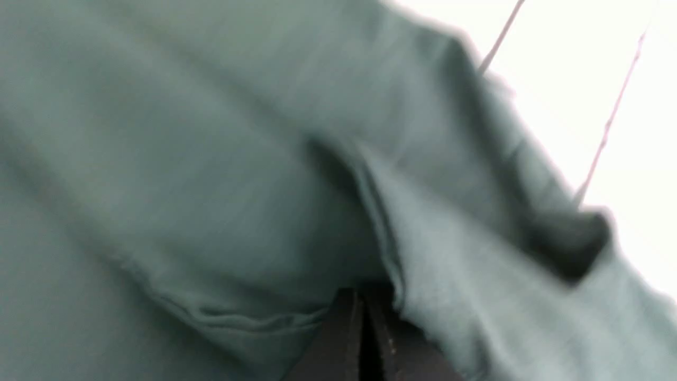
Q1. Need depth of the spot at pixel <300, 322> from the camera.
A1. about 5.1in

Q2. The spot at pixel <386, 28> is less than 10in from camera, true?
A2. yes

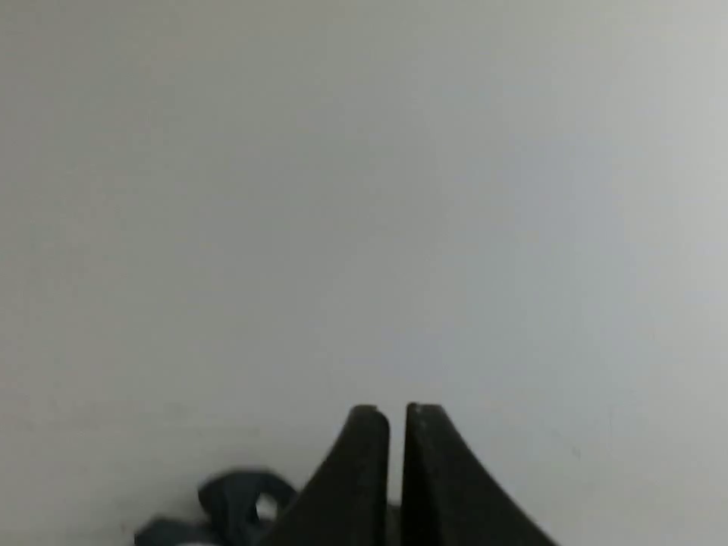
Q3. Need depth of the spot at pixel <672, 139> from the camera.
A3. about 29.1in

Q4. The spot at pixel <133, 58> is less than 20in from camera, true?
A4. no

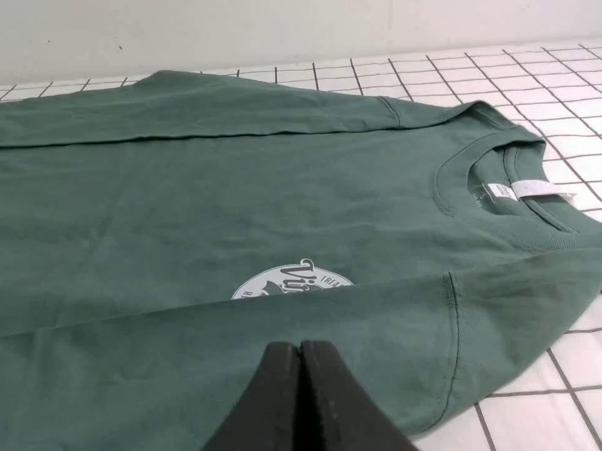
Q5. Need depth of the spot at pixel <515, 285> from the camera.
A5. about 13.4in

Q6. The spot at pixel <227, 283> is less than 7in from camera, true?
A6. no

